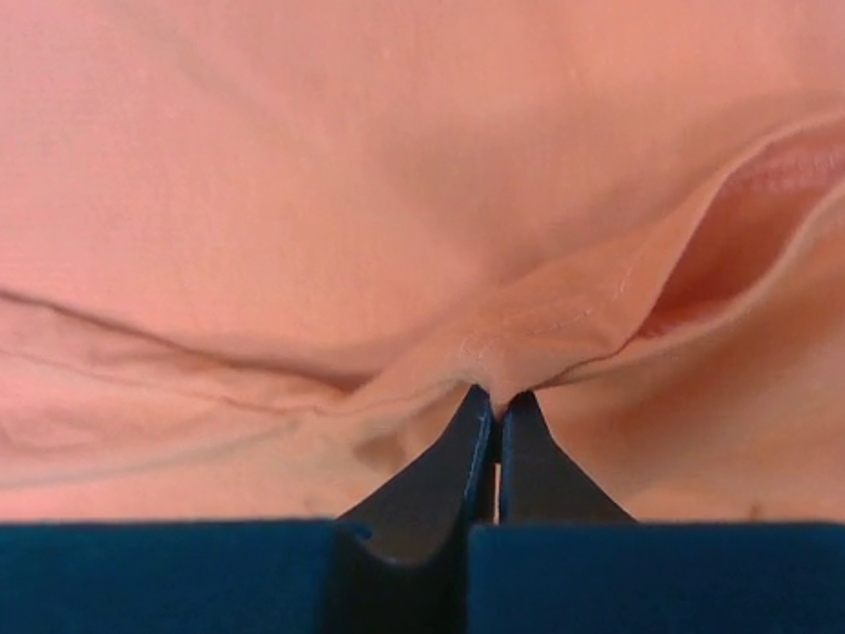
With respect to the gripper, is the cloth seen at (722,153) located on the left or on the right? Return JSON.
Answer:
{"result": "right"}
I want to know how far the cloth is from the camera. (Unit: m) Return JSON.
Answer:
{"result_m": 0.163}
